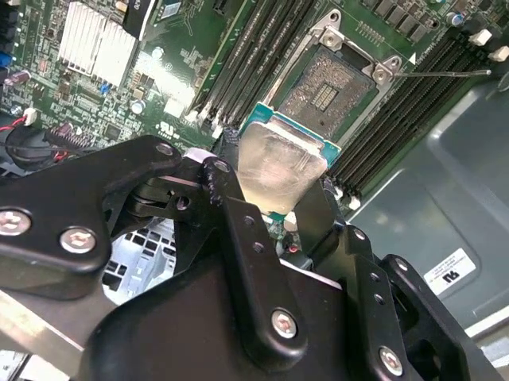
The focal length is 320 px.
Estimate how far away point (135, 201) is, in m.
0.10
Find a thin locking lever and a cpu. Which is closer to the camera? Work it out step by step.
Thin locking lever: at (445, 73), depth ~ 22.2 cm
Cpu: at (280, 163), depth ~ 14.4 cm
Compare the depths: 14.4 < 22.2
Closer to the camera: cpu
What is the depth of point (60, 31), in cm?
21.5
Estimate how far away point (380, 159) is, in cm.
26.8
